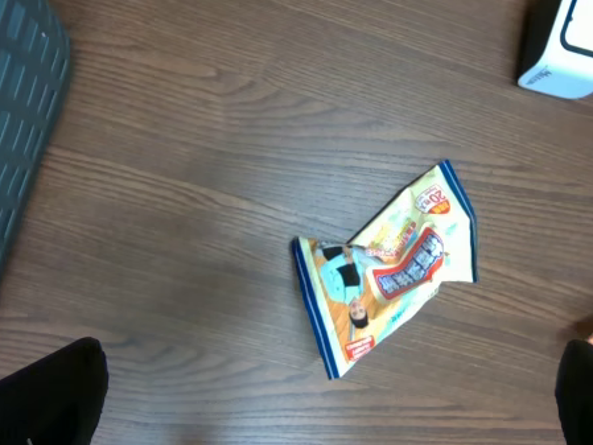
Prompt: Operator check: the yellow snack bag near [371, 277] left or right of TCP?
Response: right

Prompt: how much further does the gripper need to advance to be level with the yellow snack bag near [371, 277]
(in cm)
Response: 27.5 centimeters

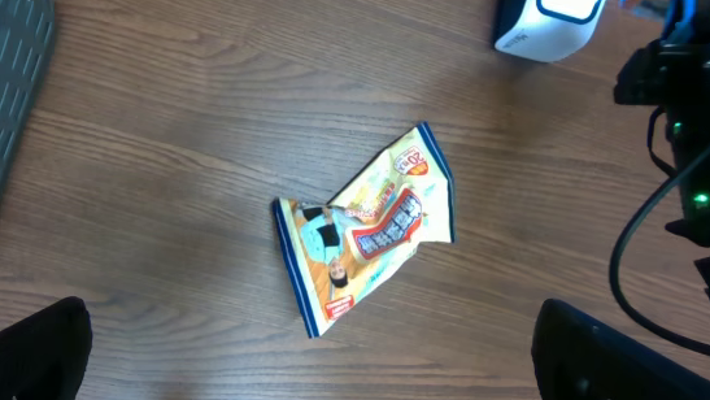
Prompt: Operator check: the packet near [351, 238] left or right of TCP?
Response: right

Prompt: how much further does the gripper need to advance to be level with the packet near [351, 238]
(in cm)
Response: 27.5 centimeters

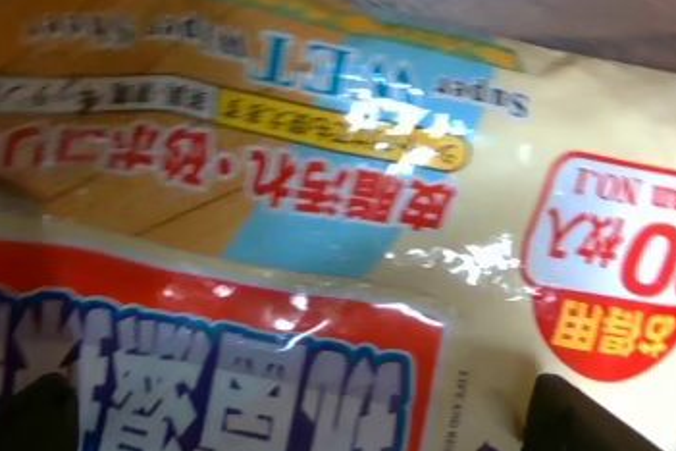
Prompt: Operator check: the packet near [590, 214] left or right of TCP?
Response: right

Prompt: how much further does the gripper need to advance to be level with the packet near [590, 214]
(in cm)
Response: 1.5 centimeters

